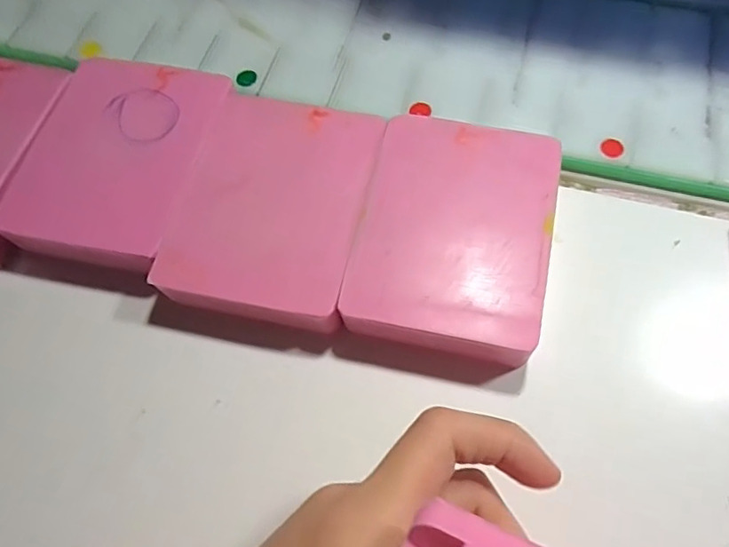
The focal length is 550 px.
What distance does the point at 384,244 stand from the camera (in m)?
0.23

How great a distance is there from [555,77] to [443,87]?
58 millimetres

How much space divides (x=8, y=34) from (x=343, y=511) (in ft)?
1.08

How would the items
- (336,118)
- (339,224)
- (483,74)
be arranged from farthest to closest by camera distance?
(483,74), (336,118), (339,224)

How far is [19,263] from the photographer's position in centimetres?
26.9

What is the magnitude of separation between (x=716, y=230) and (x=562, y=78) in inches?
4.21

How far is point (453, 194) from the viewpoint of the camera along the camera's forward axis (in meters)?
0.23

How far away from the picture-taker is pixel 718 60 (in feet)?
0.89

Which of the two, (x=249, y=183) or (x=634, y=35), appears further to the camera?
(x=634, y=35)

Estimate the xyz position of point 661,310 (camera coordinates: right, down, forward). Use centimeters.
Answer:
(13.2, 1.6, 23.5)

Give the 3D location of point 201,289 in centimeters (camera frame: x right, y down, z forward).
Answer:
(-6.8, 0.7, 23.3)

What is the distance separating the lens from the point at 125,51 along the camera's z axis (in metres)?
0.31

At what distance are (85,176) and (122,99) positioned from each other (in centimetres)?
4.3

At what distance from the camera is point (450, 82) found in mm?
283

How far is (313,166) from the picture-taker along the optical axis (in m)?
0.25

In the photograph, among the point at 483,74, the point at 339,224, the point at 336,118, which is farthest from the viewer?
the point at 483,74

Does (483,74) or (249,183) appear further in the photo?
(483,74)

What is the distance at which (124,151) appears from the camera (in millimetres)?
255

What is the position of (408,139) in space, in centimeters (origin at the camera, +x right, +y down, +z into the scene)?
(2.0, -6.0, 24.6)

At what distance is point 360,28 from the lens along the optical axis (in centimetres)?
30.2

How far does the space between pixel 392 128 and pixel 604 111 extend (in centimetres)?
10.9

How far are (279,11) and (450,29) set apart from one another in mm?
97

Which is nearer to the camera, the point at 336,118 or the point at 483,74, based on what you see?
the point at 336,118
